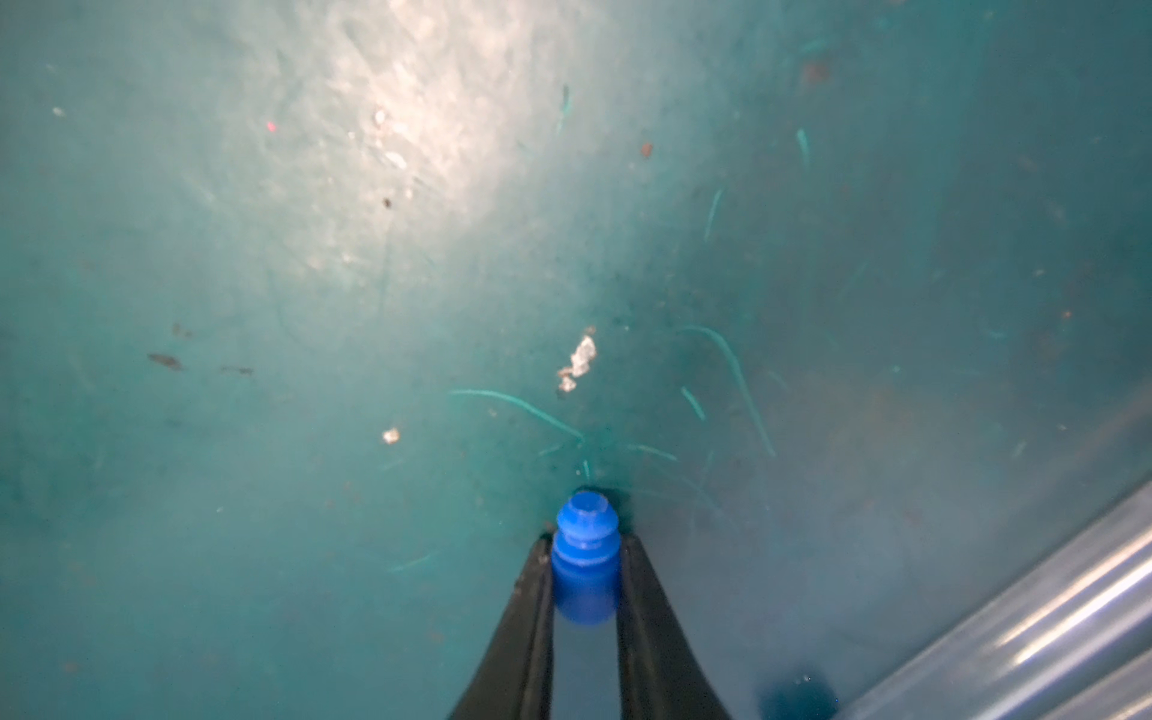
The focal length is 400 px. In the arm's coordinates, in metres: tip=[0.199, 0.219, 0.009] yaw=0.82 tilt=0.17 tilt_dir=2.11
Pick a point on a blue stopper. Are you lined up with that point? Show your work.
Blue stopper: at (585, 543)
Spot straight below the gripper: (578, 567)
Offset right in the image ≈ 0.001 m
Offset up in the image ≈ 0.013 m
Image right, in the arm's axes = (cos(yaw), sin(yaw)) = (cos(0.82), sin(0.82)) = (0.682, 0.731)
Image up, in the arm's axes = (-sin(yaw), cos(yaw)) = (-0.731, 0.682)
Move = offset right · image right + offset up · image up = 0.001 · (0.682, 0.731) + 0.013 · (-0.731, 0.682) = (-0.009, 0.010) m
Goal = tip + move = (0.199, 0.219) + (-0.009, 0.010) = (0.190, 0.229) m
Distance to move = √((-0.009)² + 0.010²) = 0.013 m
Lined up (within 0.02 m)? 0.013 < 0.02, so yes
